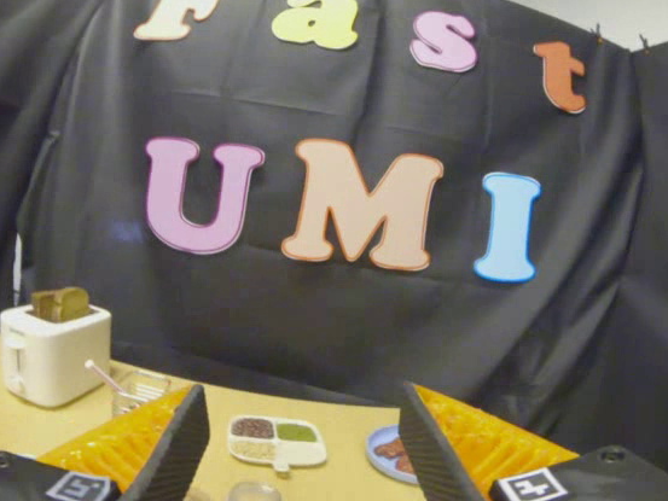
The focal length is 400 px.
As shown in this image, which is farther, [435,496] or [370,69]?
[370,69]

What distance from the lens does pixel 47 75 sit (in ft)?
2.55

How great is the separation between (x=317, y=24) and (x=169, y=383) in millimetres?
1042

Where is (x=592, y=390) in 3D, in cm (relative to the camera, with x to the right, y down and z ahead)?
(67.7, 42.6, 81.4)

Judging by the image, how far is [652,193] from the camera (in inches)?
32.49

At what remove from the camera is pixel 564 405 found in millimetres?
847

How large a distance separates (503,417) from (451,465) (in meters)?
0.96

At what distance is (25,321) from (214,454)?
14.41 inches

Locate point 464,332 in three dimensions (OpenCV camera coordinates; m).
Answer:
(0.307, 0.223, 0.881)

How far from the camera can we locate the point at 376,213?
0.87 meters

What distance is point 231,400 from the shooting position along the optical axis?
26.04 inches

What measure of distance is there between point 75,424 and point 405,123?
965 millimetres

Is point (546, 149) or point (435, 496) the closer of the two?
point (435, 496)

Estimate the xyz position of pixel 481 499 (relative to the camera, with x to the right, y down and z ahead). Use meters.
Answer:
(0.034, 0.065, 0.068)

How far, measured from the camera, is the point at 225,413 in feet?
1.98

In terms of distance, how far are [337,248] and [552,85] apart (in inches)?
32.65

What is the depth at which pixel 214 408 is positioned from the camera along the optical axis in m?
0.61

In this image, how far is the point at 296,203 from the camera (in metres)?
0.87

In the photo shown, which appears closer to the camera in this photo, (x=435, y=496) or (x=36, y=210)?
(x=435, y=496)

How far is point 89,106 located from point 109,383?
2.748 ft

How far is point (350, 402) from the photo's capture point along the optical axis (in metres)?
0.87
